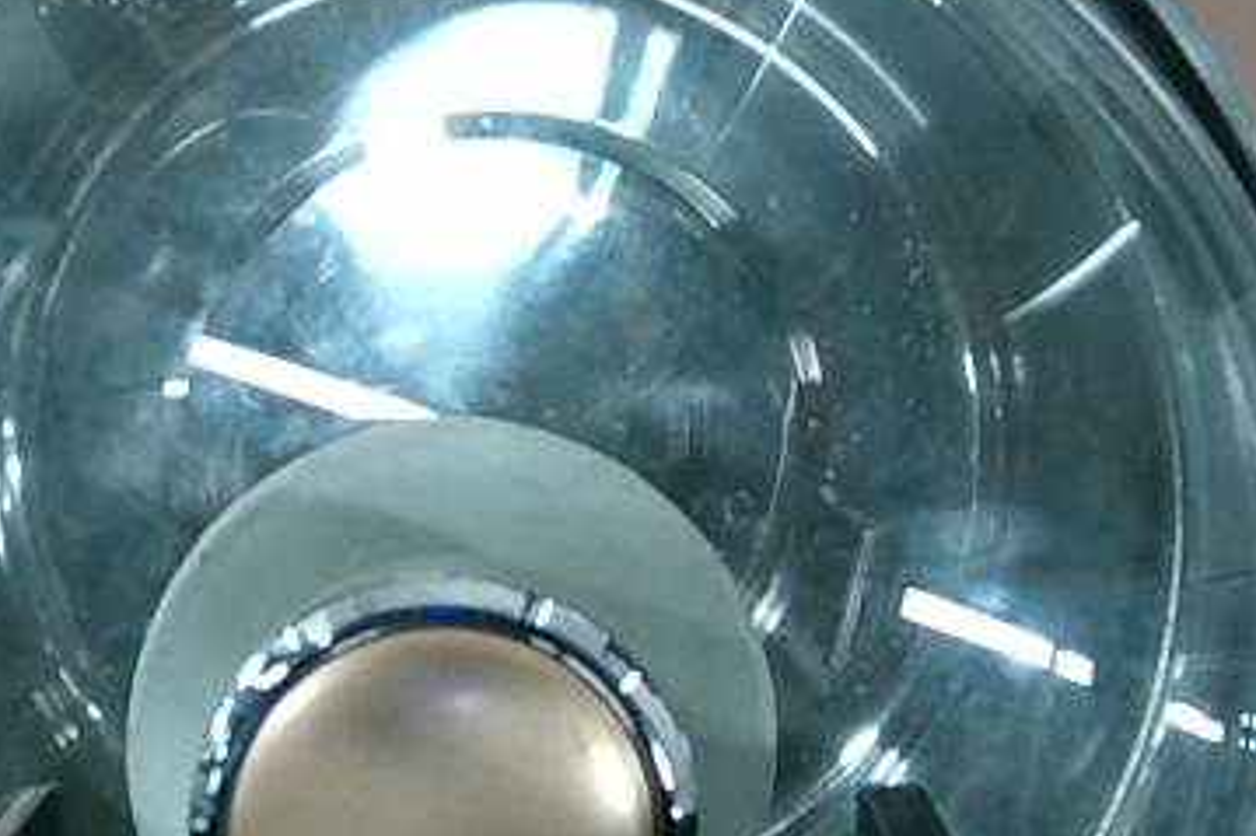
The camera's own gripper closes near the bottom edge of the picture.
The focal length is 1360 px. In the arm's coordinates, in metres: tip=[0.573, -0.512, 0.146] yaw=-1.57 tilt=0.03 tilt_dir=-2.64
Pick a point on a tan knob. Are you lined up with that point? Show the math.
Tan knob: pixel (435, 834)
Where the gripper would land: (464, 814)
Error right in the image ≈ 0.000 m
Error up in the image ≈ 0.018 m
Image right, in the arm's axes = (cos(yaw), sin(yaw)) = (cos(-1.57), sin(-1.57)) = (0.001, -1.000)
Image up, in the arm's axes = (-sin(yaw), cos(yaw)) = (1.000, 0.001)
Move = error right × image right + error up × image up = 0.000 × (0.001, -1.000) + 0.018 × (1.000, 0.001) = (0.018, 0.000) m
Target = tip + move = (0.573, -0.512) + (0.018, 0.000) = (0.591, -0.512) m
Length of the move = √(0.018² + 0.000²) = 0.018 m
Lined up (within 0.02 m)? 0.018 < 0.02, so yes
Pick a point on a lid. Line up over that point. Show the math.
Lid: pixel (470, 145)
Where the gripper would land: (464, 814)
Error right in the image ≈ 0.003 m
Error up in the image ≈ 0.080 m
Image right, in the arm's axes = (cos(yaw), sin(yaw)) = (cos(-1.57), sin(-1.57)) = (0.001, -1.000)
Image up, in the arm's axes = (-sin(yaw), cos(yaw)) = (1.000, 0.001)
Move = error right × image right + error up × image up = 0.003 × (0.001, -1.000) + 0.080 × (1.000, 0.001) = (0.080, -0.003) m
Target = tip + move = (0.573, -0.512) + (0.080, -0.003) = (0.653, -0.515) m
Length of the move = √(0.080² + (-0.003)²) = 0.080 m
Lined up before moving (within 0.02 m)? 0.080 ≥ 0.02, so no
